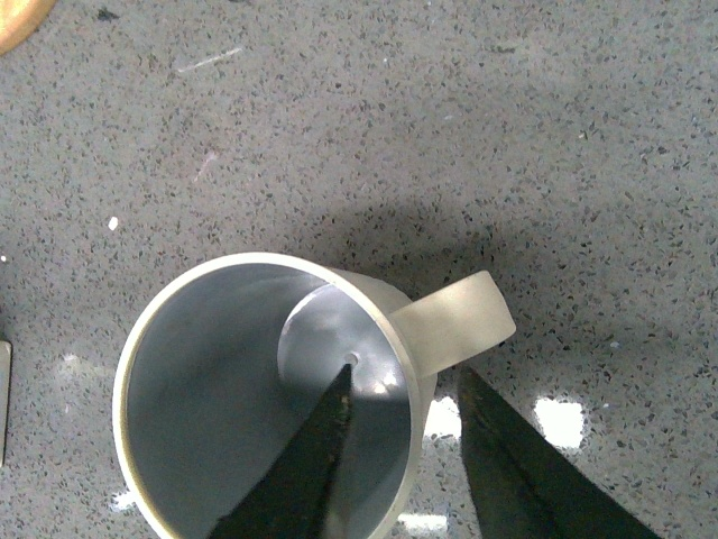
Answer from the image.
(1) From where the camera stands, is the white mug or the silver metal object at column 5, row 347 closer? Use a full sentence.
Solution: Between the white mug and the silver metal object at column 5, row 347, the one more in the foreground is the white mug.
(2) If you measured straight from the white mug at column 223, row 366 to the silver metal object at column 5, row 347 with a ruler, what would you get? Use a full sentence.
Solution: The Euclidean distance from the white mug at column 223, row 366 to the silver metal object at column 5, row 347 measures 6.9 inches.
